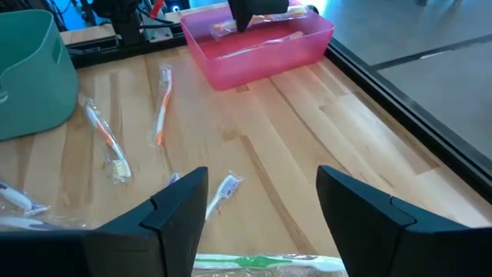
Give the lateral move that would center the gripper on the green bin at pixel (31,73). (in mm) Answer in JSON. Count right as positive. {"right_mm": -291}
remaining TCP advance to the green toothbrush at pixel (261,264) in mm? Answer in JSON. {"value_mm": 100}
In camera terms, does the TCP go up or down to point at the green bin at pixel (31,73)? Answer in JSON. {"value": "up"}
